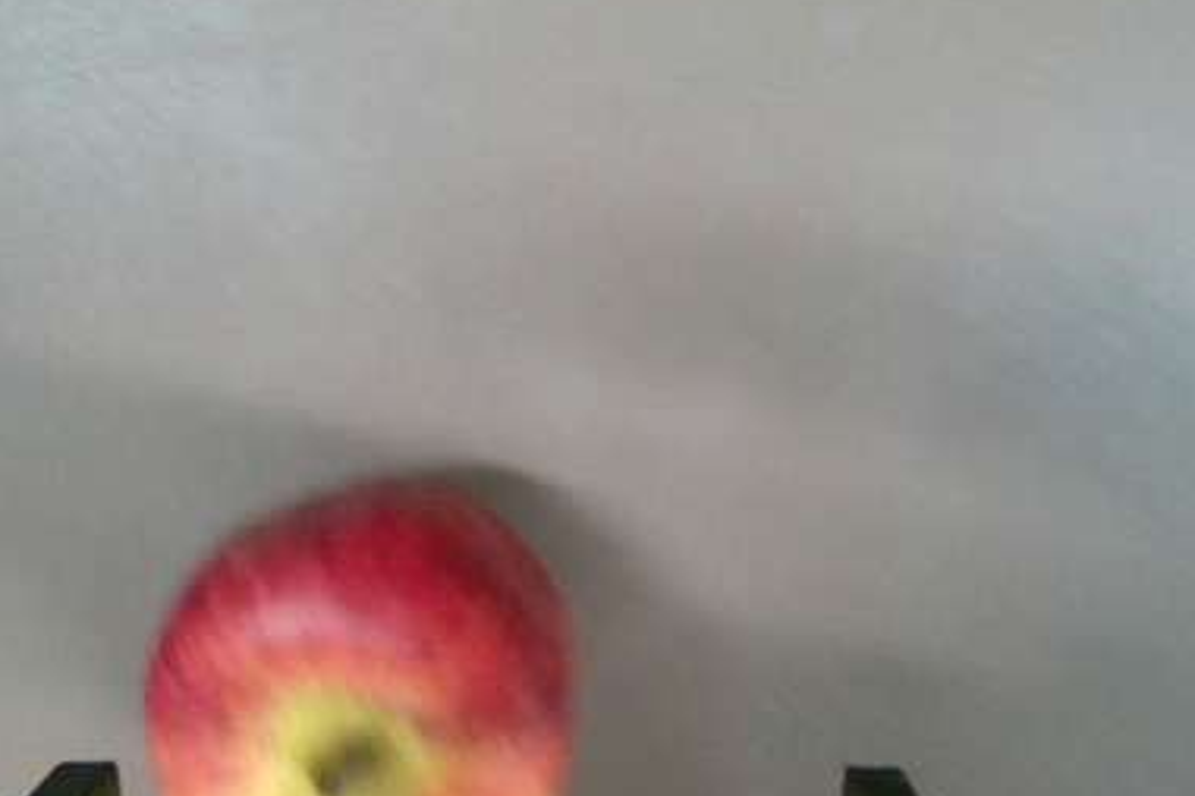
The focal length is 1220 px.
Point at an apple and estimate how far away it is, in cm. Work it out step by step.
Location: (363, 665)
Opposite edges: (146, 717), (570, 717)
Size in pixels = 570 − 146 = 424 px
True size ≈ 6.5 cm
Depth = focal length × true size / size in pixels = 1220 × 6.5 / 424 = 18.7 cm
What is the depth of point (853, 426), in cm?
23.6
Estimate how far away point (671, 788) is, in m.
0.25
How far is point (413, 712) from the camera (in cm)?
18.0
